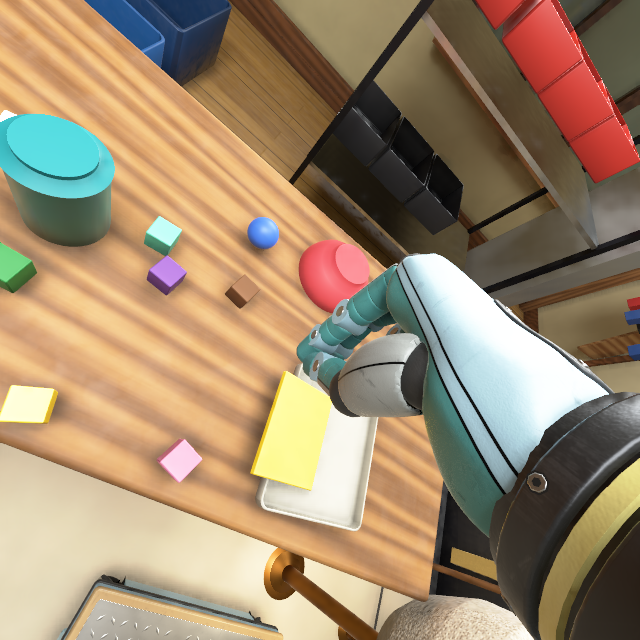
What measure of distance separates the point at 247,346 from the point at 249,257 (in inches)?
6.90

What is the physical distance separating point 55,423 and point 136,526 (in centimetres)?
75.4

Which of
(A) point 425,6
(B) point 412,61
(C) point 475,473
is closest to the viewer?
(C) point 475,473

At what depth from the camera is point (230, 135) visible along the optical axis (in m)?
0.647

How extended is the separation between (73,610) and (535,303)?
339.4 cm

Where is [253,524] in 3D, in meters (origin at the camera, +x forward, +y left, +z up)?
(0.461, 0.100, -0.308)

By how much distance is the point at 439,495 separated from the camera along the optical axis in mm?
688

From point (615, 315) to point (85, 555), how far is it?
3253 millimetres

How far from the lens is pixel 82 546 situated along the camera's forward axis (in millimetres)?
831

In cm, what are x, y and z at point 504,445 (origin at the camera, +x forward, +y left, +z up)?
(6.5, -3.9, -2.7)

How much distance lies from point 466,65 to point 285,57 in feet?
5.250

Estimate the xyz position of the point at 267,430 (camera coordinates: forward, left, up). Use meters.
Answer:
(0.465, 0.080, -0.168)

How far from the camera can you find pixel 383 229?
1.389 m

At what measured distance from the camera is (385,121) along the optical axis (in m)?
1.424

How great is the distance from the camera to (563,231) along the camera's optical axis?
1.369 m

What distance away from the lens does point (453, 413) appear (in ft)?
0.246

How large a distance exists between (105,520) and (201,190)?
950 millimetres

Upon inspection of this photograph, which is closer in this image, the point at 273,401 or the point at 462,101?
the point at 273,401

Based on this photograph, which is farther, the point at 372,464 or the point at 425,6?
the point at 425,6

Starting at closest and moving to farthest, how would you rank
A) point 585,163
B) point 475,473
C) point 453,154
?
point 475,473, point 585,163, point 453,154

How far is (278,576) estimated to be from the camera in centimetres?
105.9

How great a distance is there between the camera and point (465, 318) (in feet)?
0.299

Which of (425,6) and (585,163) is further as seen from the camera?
(585,163)
